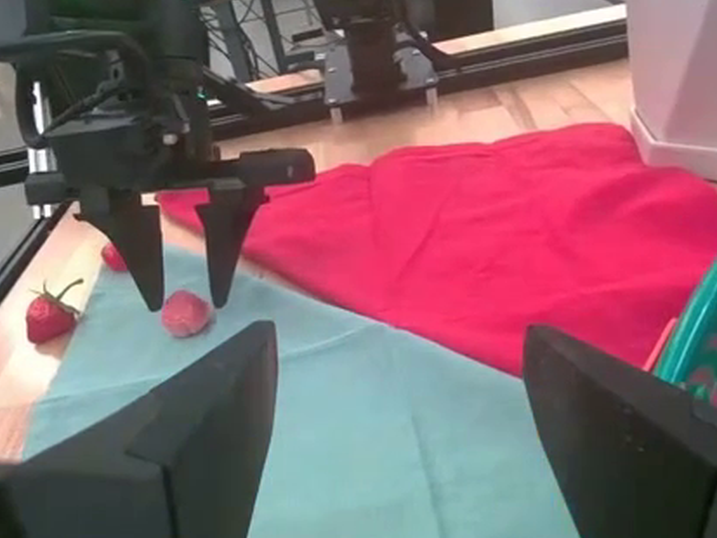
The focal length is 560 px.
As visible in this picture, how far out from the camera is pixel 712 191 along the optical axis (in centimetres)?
36.5

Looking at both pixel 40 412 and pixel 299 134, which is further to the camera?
pixel 299 134

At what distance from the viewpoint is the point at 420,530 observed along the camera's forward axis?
24.4cm

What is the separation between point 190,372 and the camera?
81mm

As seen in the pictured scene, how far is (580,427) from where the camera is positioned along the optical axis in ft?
0.286

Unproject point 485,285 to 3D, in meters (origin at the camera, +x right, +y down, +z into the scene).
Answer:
(0.081, 0.010, 0.363)

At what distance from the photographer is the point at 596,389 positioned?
0.082 metres

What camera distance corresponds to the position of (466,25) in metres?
2.439

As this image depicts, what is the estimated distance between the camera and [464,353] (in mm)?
320

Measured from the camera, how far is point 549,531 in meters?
0.233

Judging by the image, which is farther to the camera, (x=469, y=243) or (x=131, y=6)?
(x=469, y=243)

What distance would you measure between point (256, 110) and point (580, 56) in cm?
36.5

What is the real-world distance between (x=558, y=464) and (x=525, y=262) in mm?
288

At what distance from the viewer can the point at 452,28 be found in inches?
96.04

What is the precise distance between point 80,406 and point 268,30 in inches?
111.84

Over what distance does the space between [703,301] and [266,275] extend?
300 millimetres

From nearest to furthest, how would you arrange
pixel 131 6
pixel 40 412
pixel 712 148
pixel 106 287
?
pixel 131 6, pixel 40 412, pixel 712 148, pixel 106 287

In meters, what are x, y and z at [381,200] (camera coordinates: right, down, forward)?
(0.018, -0.057, 0.462)

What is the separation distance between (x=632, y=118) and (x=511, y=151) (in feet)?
0.327

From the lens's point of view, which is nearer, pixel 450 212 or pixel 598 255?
pixel 598 255

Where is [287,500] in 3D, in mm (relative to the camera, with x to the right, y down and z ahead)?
(-34, 110, 268)

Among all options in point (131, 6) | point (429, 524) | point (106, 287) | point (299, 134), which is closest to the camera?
point (429, 524)
